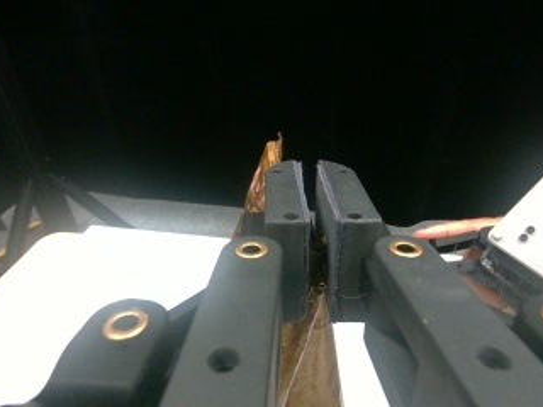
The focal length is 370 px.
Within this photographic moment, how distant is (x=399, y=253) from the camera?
2.92 inches

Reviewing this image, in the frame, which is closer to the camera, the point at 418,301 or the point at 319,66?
the point at 418,301

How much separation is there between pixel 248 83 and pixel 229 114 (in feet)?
0.341

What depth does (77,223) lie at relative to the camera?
157.8cm

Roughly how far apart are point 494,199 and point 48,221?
1.479 metres

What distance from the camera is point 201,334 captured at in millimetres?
54

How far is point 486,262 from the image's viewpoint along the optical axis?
0.284 meters

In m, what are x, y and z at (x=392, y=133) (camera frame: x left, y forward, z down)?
(-0.305, 0.916, -0.177)

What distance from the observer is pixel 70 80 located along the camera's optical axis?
3.524 ft

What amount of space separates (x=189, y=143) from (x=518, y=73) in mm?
843

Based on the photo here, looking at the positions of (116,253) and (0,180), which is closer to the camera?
(116,253)

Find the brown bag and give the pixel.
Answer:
(267, 167)

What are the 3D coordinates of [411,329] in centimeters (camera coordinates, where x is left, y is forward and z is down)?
(-2.3, 5.9, 2.1)

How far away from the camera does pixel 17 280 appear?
1.440ft

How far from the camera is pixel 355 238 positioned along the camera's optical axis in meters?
0.083

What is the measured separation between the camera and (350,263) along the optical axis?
0.279ft

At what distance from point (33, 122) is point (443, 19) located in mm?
1211

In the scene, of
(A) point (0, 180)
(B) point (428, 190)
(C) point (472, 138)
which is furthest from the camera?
(A) point (0, 180)
